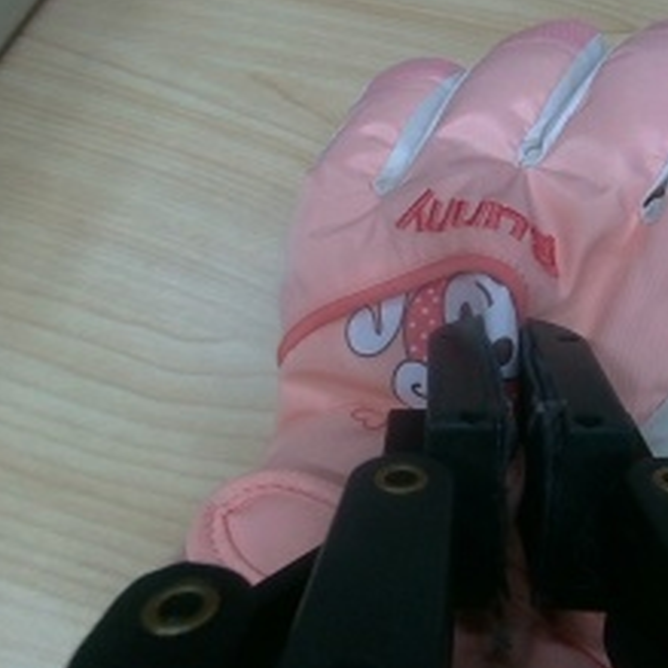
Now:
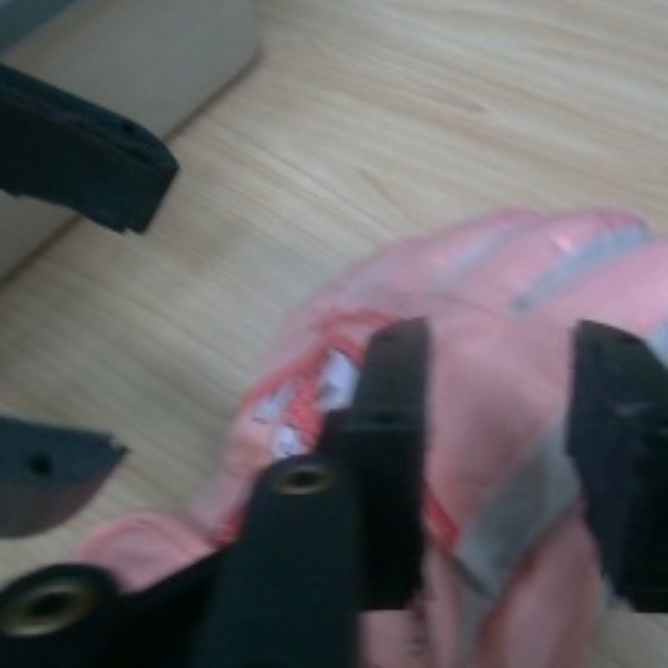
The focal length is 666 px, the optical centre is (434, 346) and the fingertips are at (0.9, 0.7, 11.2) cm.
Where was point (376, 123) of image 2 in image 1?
[253, 14]
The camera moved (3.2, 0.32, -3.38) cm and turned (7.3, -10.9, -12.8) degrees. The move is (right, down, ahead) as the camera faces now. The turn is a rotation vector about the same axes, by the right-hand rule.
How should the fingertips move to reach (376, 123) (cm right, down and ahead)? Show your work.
In image 1: (253, 14)
Lens distortion: small
With the camera's turn undone = (253, 14) rotated by (-7.3, 10.9, 12.8) degrees = (451, 104)
Parallax in x = 451 − 376 = 75 px
Pixels from centre = 451 − 434 = 17 px
Depth = (focal length × move right − pixels from centre × move ahead) ÷ parallax = (666 × 3.2 − 17 × (-3.38)) ÷ 75 = (2131.2 − (-57.46)) ÷ 75 = 2188.66 ÷ 75 = 29.2 cm
Right of the camera = (x − centre x) × depth ÷ focal length = (376 − 434) × 29.2 ÷ 666 = -2.5 cm
Down from the camera = (y − centre y) × depth ÷ focal length = (123 − 346) × 29.2 ÷ 666 = -9.8 cm
From the fingertips = (right, down, depth) − fingertips = (-2.5, -9.8, 29.2) − (0.9, 0.7, 11.2) = (-3.4, -10.5, 18.0) cm
Would closing now pinch that exact spot? no
